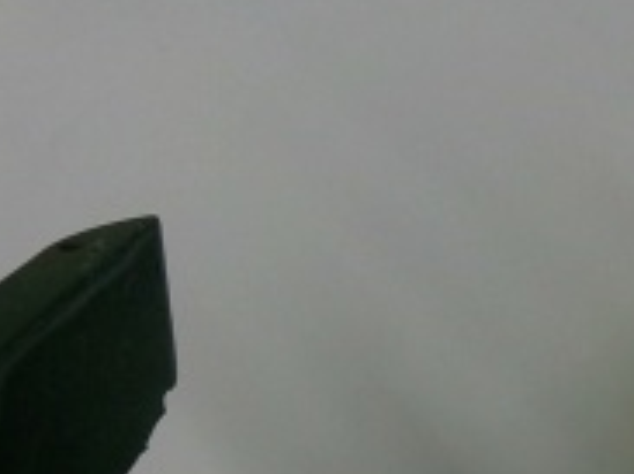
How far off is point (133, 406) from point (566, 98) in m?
0.165

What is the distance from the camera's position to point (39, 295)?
0.077 meters

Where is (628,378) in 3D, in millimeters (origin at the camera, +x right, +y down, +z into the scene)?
(74, 34, 170)

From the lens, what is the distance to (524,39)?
22.1 cm

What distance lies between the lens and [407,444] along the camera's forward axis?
6.74 inches

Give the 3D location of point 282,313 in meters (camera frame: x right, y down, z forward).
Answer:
(-0.008, 0.019, 0.190)

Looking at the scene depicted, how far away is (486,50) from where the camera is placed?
0.221 metres

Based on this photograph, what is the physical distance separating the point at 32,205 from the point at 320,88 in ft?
0.272

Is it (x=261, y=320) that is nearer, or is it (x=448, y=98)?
(x=261, y=320)

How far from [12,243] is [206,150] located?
5.4 centimetres

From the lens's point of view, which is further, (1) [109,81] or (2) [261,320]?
(1) [109,81]

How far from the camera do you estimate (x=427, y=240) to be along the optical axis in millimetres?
194

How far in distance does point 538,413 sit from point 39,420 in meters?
0.127

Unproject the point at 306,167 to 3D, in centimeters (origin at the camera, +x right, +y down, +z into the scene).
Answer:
(-0.2, -1.9, 20.9)

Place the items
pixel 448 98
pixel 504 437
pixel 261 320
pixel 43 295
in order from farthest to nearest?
pixel 448 98 > pixel 261 320 > pixel 504 437 > pixel 43 295

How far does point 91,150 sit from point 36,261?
14.1 centimetres

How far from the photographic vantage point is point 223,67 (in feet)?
0.751

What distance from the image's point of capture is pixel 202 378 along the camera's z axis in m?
0.185

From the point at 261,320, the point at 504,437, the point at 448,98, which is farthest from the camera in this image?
the point at 448,98

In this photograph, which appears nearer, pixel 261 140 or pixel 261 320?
pixel 261 320

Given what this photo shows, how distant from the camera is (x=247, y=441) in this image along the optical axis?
17.7cm

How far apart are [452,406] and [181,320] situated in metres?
0.069

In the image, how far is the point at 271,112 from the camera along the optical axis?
0.719 feet
